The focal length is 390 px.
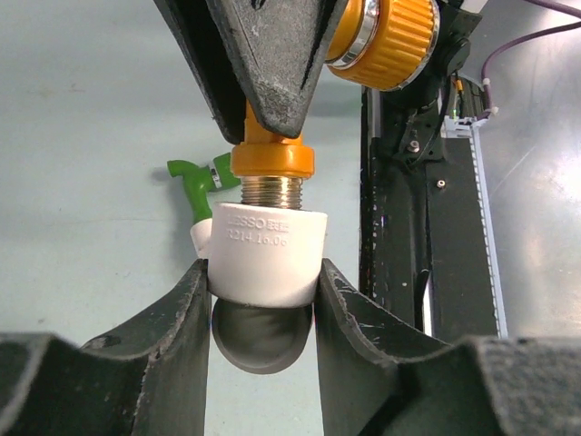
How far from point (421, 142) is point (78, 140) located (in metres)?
0.43

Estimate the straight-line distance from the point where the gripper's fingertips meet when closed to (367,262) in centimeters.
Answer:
28.6

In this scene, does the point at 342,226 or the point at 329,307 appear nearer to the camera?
the point at 329,307

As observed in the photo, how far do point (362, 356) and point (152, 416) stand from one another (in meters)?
0.04

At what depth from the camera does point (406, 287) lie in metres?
0.40

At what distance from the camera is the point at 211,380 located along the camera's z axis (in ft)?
1.19

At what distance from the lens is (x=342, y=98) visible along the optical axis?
51.9 cm

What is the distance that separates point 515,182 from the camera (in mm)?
459

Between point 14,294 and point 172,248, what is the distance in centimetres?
17.1

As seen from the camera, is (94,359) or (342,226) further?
(342,226)

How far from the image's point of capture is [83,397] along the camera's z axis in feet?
0.15

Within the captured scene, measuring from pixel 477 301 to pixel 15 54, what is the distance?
2.296 ft

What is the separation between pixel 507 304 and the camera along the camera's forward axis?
39.5cm

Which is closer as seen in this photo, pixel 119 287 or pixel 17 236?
pixel 119 287

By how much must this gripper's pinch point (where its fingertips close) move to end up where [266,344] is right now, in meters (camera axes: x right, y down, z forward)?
(0.002, 0.020, -0.033)

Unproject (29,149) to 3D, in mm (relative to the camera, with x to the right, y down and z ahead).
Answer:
(-335, -88, 482)

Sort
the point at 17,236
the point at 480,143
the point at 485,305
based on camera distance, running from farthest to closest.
the point at 480,143, the point at 17,236, the point at 485,305

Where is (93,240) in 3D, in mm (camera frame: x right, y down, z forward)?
(-220, 25, 425)

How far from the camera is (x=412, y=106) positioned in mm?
481

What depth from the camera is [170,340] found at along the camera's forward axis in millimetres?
74

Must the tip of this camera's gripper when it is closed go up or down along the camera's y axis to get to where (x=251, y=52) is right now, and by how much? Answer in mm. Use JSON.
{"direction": "up", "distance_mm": 62}

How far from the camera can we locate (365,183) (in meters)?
0.46

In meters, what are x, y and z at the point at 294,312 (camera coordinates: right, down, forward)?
(0.001, 0.029, 0.119)

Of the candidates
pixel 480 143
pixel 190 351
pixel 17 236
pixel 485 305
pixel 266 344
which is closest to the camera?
pixel 190 351

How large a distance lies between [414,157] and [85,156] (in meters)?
0.40

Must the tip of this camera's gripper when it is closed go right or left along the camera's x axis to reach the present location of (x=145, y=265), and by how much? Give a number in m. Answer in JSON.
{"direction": "left", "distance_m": 0.147}

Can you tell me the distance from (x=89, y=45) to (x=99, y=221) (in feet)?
1.00
